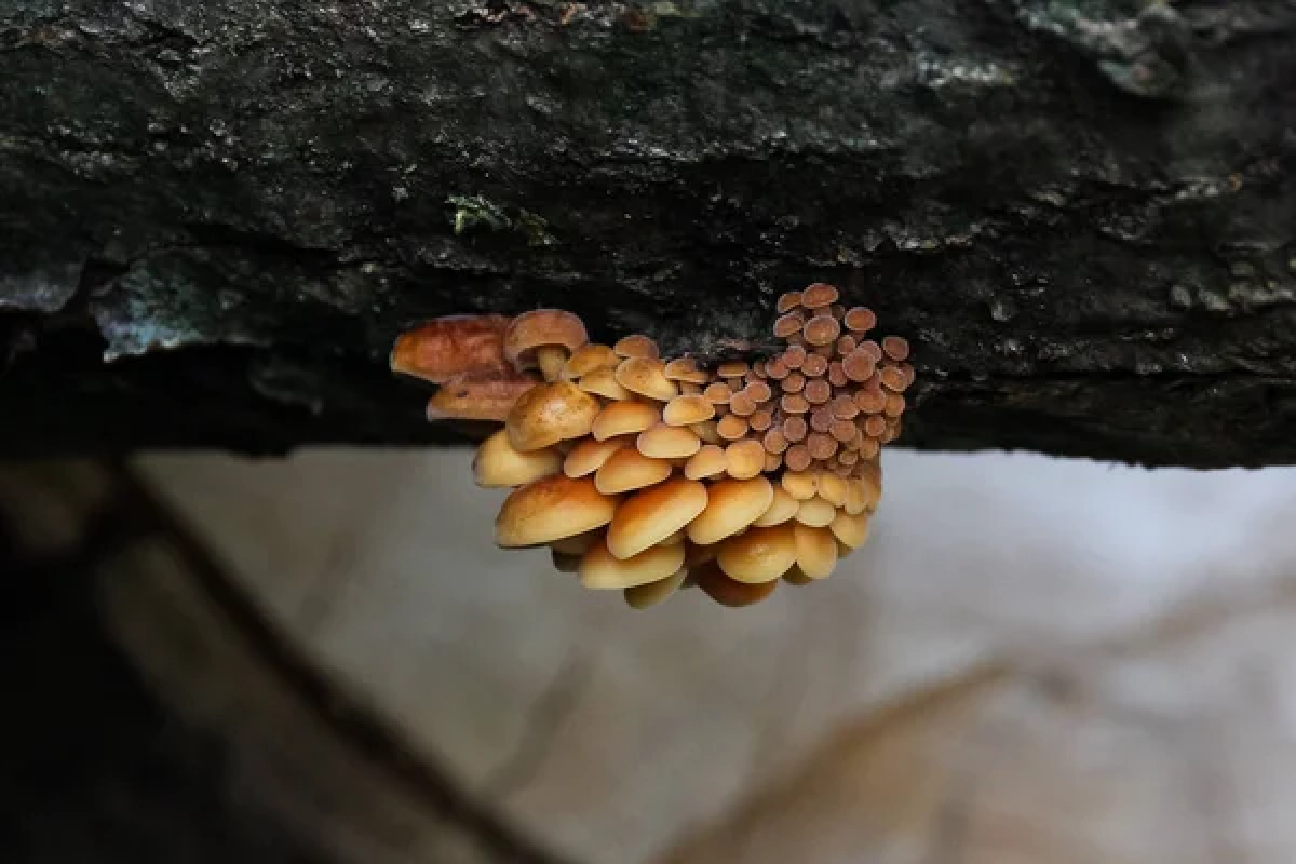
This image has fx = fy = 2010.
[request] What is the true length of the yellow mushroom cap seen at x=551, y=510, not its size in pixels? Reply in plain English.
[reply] In the real world, the longest dimension of the yellow mushroom cap seen at x=551, y=510 is about 2.5 centimetres.
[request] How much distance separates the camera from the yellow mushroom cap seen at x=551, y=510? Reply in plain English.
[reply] The yellow mushroom cap seen at x=551, y=510 is at a depth of 40.2 centimetres.
